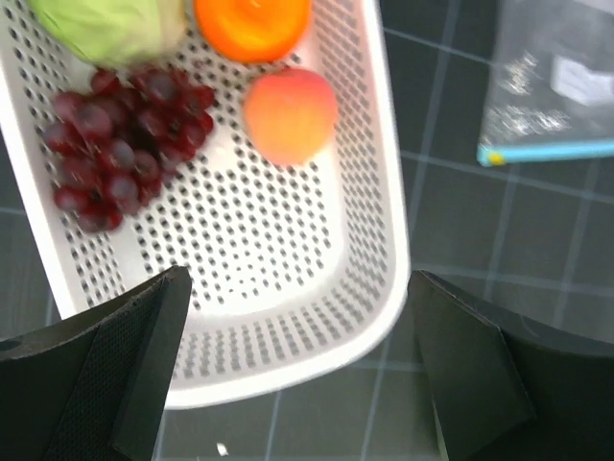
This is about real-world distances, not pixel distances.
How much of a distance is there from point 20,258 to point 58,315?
0.181 feet

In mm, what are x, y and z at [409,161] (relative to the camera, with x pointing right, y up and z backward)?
(100, 70, -372)

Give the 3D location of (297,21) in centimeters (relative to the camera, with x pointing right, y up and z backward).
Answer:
(-0.7, 15.7, -27.8)

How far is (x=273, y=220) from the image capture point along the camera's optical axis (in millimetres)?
343

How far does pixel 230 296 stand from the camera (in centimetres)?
34.4

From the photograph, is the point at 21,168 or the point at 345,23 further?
the point at 345,23

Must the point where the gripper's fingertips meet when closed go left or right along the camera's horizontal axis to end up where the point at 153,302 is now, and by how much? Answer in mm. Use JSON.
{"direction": "left", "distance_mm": 43}

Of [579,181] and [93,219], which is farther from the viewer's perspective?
[579,181]

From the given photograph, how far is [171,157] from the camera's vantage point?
267 millimetres

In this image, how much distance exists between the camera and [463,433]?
0.101 metres

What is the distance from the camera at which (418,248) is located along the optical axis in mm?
386

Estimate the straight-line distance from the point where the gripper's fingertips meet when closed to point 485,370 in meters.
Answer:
0.077

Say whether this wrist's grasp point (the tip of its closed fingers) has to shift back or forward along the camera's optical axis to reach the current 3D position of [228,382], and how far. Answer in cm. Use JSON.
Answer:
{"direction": "forward", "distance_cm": 11.9}

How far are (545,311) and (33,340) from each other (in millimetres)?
492

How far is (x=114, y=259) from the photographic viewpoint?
0.303 m

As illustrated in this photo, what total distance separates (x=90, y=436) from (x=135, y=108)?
0.228m

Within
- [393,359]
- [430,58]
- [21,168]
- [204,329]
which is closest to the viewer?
[21,168]

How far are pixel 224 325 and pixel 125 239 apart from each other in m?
0.112

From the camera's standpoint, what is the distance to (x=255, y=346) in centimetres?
30.7

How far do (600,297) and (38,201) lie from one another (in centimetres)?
57.1

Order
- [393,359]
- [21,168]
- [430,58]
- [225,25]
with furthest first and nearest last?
[393,359] > [430,58] > [225,25] > [21,168]

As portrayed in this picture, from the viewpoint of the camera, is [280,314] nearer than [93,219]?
No

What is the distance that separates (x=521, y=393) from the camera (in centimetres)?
7.4

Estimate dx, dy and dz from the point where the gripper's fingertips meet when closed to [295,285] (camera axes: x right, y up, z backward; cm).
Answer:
(-0.9, -3.2, -20.7)

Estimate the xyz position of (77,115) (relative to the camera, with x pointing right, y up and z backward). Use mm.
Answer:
(-140, 71, -226)

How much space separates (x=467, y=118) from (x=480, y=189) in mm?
74

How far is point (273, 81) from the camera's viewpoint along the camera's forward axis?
0.266 metres
